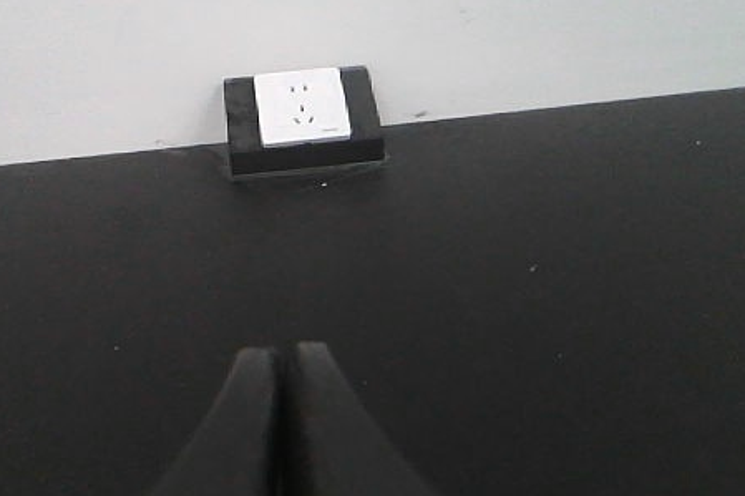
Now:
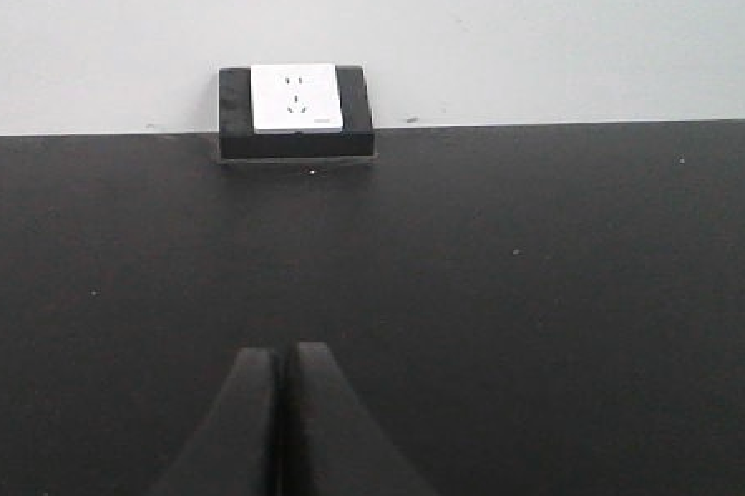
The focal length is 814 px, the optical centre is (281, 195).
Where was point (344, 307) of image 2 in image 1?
[365, 344]
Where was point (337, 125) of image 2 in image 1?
[345, 133]
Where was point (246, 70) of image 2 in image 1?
[250, 80]
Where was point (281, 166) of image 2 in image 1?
[292, 179]
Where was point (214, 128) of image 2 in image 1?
[223, 140]
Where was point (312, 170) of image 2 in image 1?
[323, 182]
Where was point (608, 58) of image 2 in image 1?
[615, 37]
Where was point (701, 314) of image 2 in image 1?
[720, 328]
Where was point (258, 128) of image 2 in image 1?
[266, 142]
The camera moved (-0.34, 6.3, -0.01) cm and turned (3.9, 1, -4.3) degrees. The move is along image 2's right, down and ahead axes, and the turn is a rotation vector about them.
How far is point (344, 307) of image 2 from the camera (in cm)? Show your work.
Match in image 1: (365, 344)
Lens distortion: small
With the camera's turn undone = (365, 344) rotated by (-3.9, -1, 4.3) degrees = (338, 407)
Disparity in y = 407 − 307 = 100 px
Pixels from centre = 407 − 195 = 212 px
Depth = (focal length × move down − pixels from centre × move ahead) ÷ disparity = (814 × 6.3 − 212 × (-0.01)) ÷ 100 = (5128.2 − (-2.12)) ÷ 100 = 5130.32 ÷ 100 = 51.3 cm
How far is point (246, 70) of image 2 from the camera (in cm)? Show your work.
Match in image 1: (250, 80)
Lens distortion: small
With the camera's turn undone = (250, 80) rotated by (-3.9, -1, 4.3) degrees = (243, 133)
Disparity in y = 133 − 70 = 63 px
Pixels from centre = 133 − 195 = -62 px
Depth = (focal length × move down − pixels from centre × move ahead) ÷ disparity = (814 × 6.3 − (-62) × (-0.01)) ÷ 63 = (5128.2 − 0.62) ÷ 63 = 5127.58 ÷ 63 = 81.4 cm
